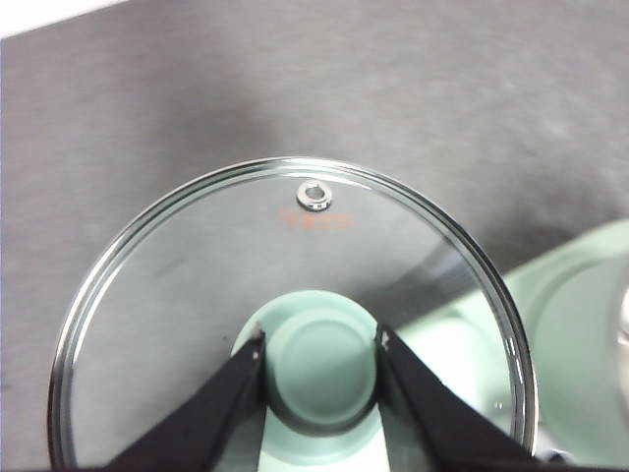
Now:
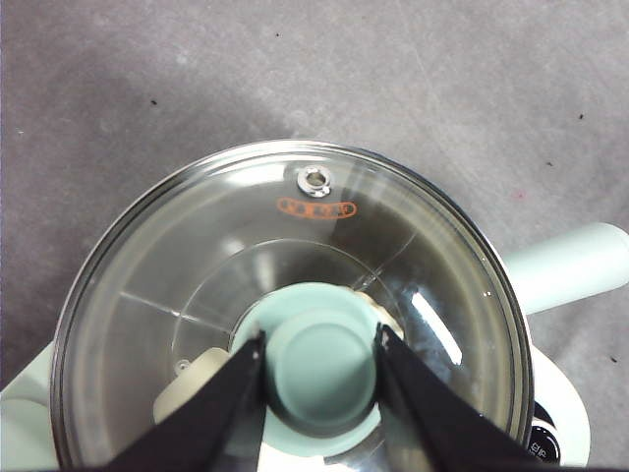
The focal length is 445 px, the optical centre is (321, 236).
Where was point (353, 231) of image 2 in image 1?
out of view
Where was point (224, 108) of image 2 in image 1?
[579, 174]
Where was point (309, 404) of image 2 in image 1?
moved
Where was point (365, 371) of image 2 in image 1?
moved
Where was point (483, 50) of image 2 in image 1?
out of view
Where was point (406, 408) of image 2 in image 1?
on the gripper
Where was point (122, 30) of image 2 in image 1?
[519, 95]
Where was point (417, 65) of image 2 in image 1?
out of view
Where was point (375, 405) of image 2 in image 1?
moved
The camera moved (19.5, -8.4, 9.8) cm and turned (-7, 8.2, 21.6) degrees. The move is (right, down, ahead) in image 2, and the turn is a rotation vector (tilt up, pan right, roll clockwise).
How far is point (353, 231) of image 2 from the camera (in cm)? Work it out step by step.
In image 1: out of view, so can't triangulate
Depth ≈ 17.9 cm
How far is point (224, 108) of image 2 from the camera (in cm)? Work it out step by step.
In image 1: (579, 174)
Lens distortion: small
Without the rotation = (579, 174) rotated by (7, -8.2, -21.6) degrees = (460, 47)
Shift in x = 460 − 224 = 236 px
Pixels from centre = 460 − 321 = 139 px
Depth = (focal length × move right − pixels from centre × move ahead) ÷ shift = (445 × 19.5 − 139 × 9.8) ÷ 236 = (8677.5 − 1362.2) ÷ 236 = 7315.3 ÷ 236 = 31.0 cm
